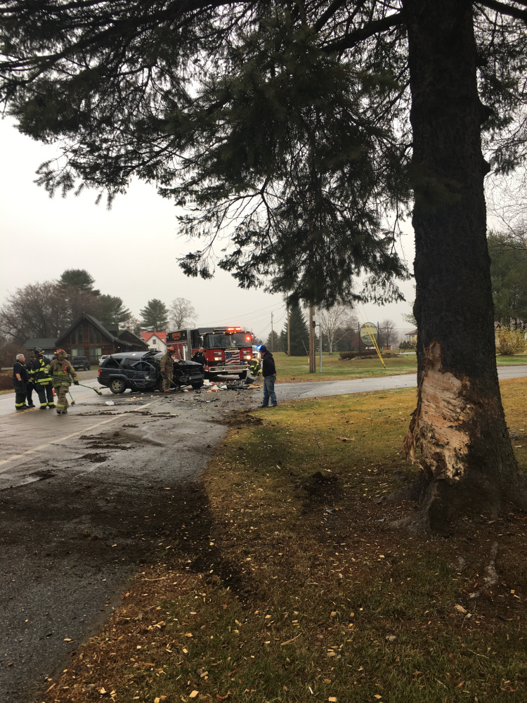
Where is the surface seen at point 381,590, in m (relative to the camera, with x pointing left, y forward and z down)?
(-0.85, 3.43, 1.71)

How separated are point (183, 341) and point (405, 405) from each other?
72.2 ft

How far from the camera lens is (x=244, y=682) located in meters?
2.65

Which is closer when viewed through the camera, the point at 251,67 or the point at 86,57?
the point at 251,67

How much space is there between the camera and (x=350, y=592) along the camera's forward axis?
3.44 metres

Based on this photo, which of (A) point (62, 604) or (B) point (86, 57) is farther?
(B) point (86, 57)

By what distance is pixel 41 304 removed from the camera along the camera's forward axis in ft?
258

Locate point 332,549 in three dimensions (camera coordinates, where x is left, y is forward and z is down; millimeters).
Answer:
(-598, 4133, 1708)

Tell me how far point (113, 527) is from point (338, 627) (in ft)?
9.07

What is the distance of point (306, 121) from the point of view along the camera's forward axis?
443 cm

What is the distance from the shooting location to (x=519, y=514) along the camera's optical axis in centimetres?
406

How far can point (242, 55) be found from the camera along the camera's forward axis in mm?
5375

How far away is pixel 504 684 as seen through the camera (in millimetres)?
2504

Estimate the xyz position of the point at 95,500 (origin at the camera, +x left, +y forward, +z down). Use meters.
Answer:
(2.03, 5.81, 1.80)

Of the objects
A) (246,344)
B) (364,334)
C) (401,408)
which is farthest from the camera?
(364,334)

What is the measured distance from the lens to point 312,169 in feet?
17.3

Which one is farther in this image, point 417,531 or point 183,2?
point 183,2

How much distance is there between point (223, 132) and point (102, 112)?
2.22 meters

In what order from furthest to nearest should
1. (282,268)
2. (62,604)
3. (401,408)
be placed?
(401,408), (282,268), (62,604)

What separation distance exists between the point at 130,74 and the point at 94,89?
0.67 m

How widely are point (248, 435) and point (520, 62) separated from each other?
7486mm

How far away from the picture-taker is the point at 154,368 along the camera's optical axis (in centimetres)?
2036

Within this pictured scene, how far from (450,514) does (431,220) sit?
2.66m
